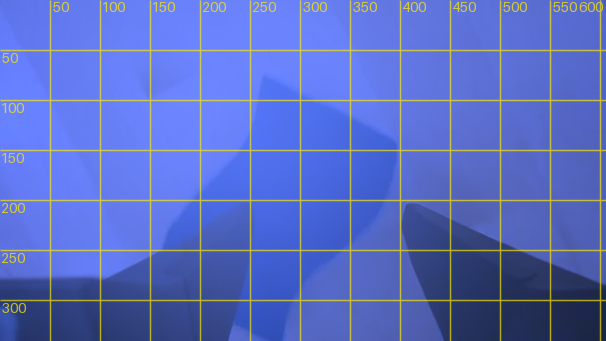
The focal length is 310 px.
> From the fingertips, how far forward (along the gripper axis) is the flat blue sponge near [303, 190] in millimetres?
Roughly 26 millimeters.
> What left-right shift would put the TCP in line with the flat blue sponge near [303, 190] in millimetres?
10 millimeters left.
